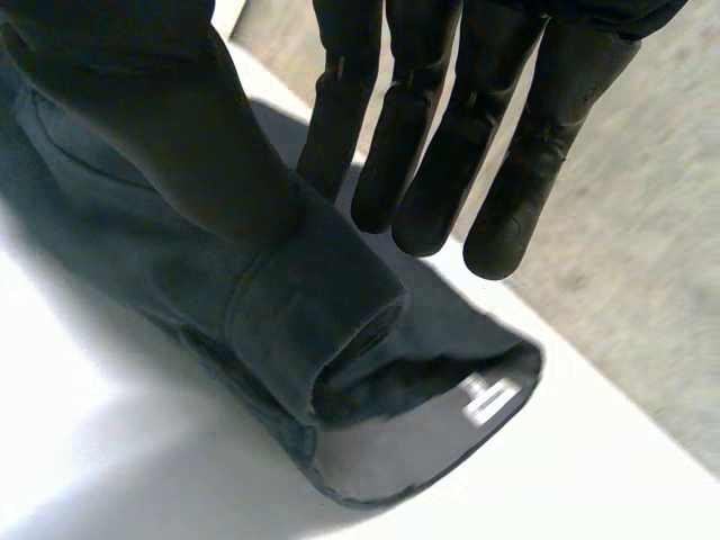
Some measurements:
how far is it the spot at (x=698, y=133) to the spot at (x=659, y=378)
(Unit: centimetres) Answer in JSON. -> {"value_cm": 30.7}
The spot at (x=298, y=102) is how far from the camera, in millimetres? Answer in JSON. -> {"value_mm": 790}
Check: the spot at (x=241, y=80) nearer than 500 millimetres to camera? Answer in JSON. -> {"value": false}
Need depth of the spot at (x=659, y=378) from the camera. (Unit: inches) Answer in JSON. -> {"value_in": 22.3}
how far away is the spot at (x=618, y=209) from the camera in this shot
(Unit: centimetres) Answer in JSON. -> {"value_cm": 57.3}
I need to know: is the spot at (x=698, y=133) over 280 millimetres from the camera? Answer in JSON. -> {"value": true}
